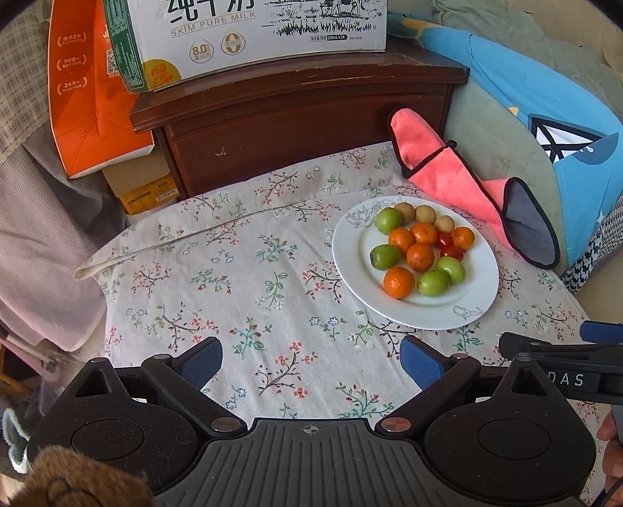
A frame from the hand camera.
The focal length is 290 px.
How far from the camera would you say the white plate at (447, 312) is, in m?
0.269 m.
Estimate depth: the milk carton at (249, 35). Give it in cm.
27.2 cm.
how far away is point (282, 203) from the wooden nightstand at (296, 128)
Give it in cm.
10.5 cm.
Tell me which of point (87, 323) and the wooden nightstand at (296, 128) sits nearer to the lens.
The wooden nightstand at (296, 128).
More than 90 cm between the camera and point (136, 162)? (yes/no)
No.
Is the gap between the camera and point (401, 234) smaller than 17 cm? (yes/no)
No.
